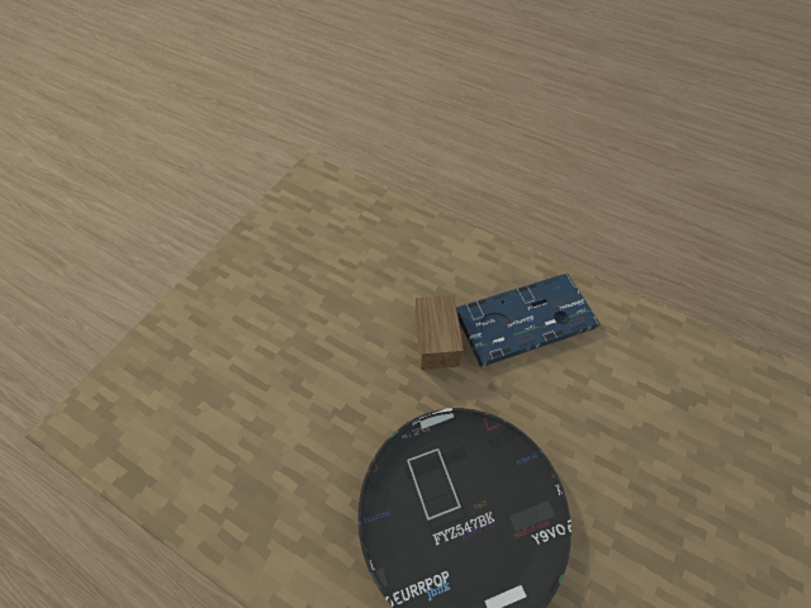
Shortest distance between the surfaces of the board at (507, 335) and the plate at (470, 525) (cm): 5.8 cm
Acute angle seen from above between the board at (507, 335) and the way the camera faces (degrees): 71 deg
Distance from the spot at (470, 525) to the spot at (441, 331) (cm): 19.5 cm
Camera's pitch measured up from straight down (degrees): 30 deg
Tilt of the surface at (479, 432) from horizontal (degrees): 23 deg
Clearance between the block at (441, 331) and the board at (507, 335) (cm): 0.6 cm
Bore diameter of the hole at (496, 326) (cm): 3.9 cm
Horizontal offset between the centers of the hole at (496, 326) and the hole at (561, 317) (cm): 8.1 cm
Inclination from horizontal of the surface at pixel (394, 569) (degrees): 22 deg
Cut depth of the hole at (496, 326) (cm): 0.3 cm
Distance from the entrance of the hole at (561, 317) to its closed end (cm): 0.9 cm
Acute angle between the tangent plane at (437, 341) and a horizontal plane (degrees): 0 deg
